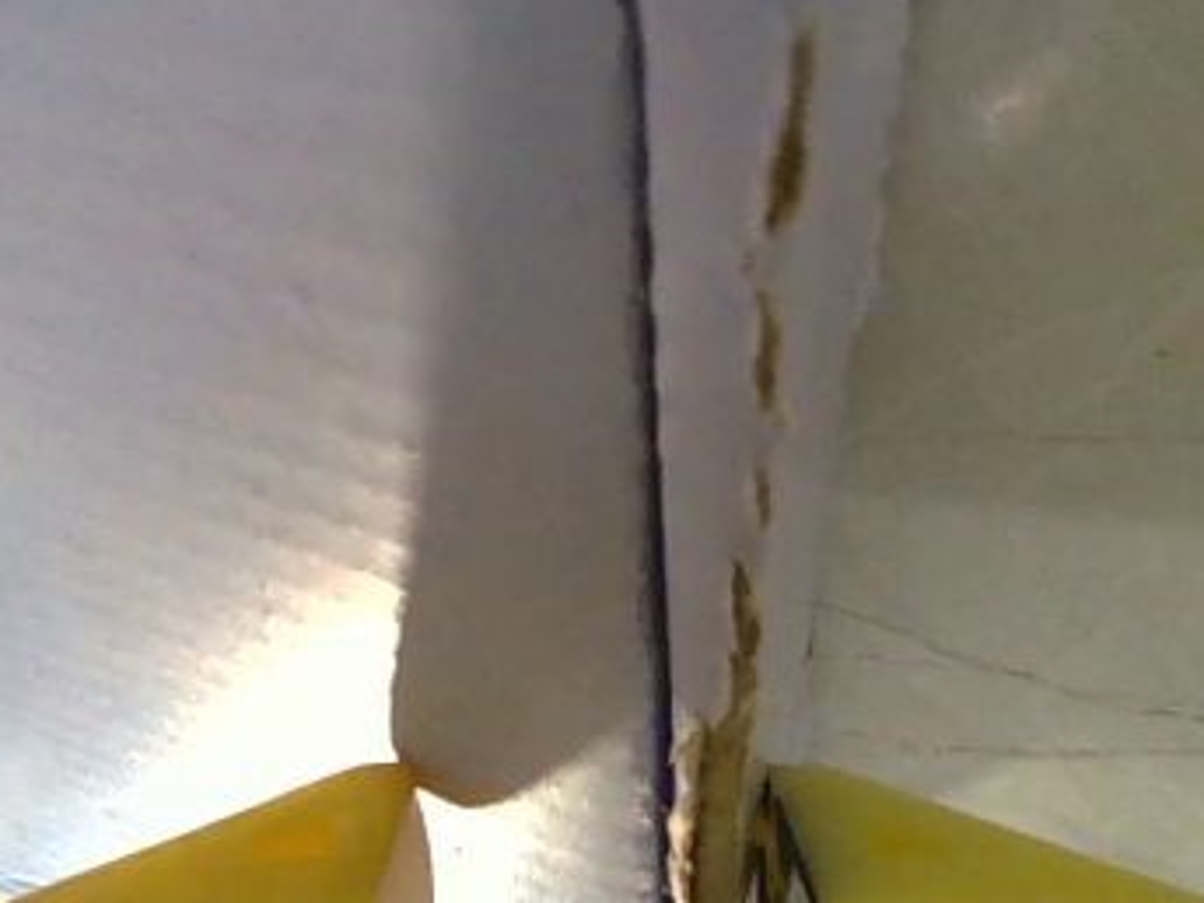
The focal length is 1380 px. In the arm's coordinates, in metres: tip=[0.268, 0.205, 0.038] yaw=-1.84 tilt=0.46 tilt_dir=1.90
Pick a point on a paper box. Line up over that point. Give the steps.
Paper box: pixel (187, 43)
Spot straight below the gripper: (611, 796)
Error right in the picture ≈ -0.023 m
Error up in the picture ≈ 0.054 m
Picture right, in the arm's axes = (cos(yaw), sin(yaw)) = (cos(-1.84), sin(-1.84)) = (-0.266, -0.964)
Picture up, in the arm's axes = (-sin(yaw), cos(yaw)) = (0.964, -0.266)
Move = error right × picture right + error up × picture up = -0.023 × (-0.266, -0.964) + 0.054 × (0.964, -0.266) = (0.058, 0.008) m
Goal = tip + move = (0.268, 0.205) + (0.058, 0.008) = (0.326, 0.213) m
Length of the move = √(0.058² + 0.008²) = 0.059 m
Already lined up (within 0.02 m)? 0.059 ≥ 0.02, so no
